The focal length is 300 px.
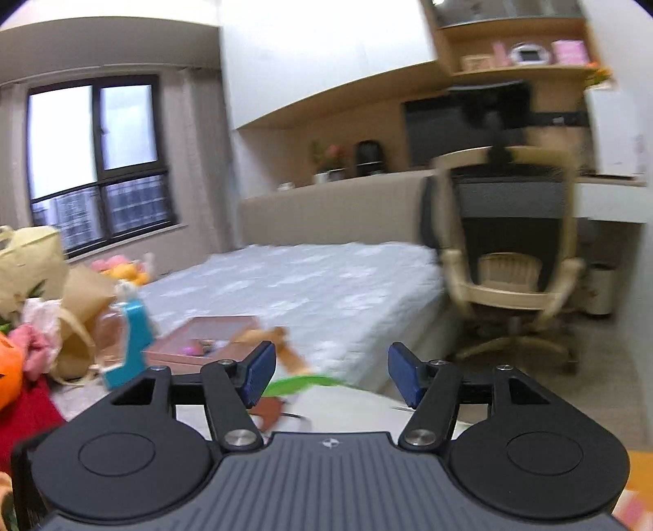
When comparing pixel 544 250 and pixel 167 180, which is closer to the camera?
pixel 544 250

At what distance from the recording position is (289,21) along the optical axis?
1.37 meters

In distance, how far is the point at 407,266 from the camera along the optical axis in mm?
1026

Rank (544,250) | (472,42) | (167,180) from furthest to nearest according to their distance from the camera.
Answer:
(167,180)
(472,42)
(544,250)

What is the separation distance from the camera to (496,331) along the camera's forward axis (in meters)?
1.23

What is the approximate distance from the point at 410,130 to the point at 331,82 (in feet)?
1.77

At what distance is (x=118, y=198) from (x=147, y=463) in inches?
111.07

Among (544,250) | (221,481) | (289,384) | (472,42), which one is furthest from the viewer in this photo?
(472,42)

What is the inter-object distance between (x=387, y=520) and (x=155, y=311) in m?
1.18

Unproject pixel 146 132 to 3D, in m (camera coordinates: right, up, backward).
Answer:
(-1.689, 1.329, -2.169)

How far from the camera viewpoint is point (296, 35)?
1.39 metres

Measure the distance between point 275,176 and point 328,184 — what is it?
2.786 ft

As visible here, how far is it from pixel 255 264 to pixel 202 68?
2.36 m

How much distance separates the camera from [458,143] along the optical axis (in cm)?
142.7

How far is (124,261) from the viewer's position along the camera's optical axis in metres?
1.72

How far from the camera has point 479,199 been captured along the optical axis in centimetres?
86.1

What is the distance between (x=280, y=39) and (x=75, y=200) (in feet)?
6.56

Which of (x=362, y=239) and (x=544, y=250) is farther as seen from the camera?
(x=362, y=239)

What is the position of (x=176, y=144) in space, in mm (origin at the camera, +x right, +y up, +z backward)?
(-1427, 1235, -2356)

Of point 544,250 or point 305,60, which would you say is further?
point 305,60

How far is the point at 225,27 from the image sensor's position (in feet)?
5.43

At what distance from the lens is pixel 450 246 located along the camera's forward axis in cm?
100.1

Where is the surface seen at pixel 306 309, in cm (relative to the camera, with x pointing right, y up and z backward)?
(-6.7, -8.1, -81.1)
